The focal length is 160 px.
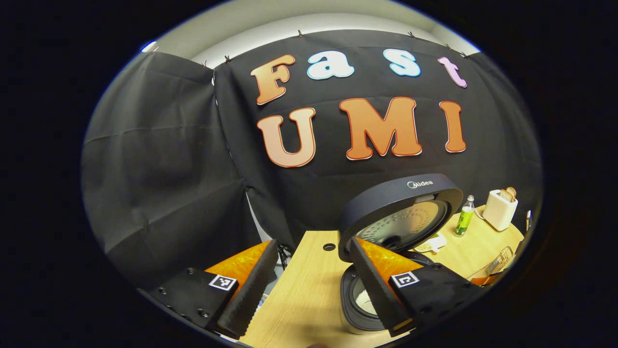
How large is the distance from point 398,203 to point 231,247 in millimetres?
889

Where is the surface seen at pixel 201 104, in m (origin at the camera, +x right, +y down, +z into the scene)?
(-0.648, -0.483, 0.658)

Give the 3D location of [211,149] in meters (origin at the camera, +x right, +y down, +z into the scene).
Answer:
(-0.547, -0.165, 0.723)

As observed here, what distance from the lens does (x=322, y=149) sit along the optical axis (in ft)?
2.349

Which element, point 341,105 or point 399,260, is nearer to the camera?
point 399,260

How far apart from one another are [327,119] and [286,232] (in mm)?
895

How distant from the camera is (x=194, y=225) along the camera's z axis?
491mm

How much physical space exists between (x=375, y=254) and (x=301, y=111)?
73.4 cm

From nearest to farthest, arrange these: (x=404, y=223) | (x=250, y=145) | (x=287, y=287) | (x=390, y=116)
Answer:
(x=404, y=223)
(x=287, y=287)
(x=390, y=116)
(x=250, y=145)

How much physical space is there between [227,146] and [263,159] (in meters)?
0.267

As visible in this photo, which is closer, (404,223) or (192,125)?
(404,223)

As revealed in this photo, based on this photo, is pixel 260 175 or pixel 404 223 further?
pixel 260 175

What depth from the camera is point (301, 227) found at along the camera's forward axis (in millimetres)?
952

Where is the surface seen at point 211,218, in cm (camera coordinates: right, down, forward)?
(-47.5, 23.4, 61.1)

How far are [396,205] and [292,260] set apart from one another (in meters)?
0.554

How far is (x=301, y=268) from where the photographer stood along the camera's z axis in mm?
487

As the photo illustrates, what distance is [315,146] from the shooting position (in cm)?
72.4

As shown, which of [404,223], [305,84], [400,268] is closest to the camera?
[400,268]

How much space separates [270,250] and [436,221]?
0.312 meters

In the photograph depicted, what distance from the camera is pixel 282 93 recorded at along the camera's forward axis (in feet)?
2.296

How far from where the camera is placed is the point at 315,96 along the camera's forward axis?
0.650 metres

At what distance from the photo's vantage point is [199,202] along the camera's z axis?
0.565 meters

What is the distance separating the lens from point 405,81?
0.496m
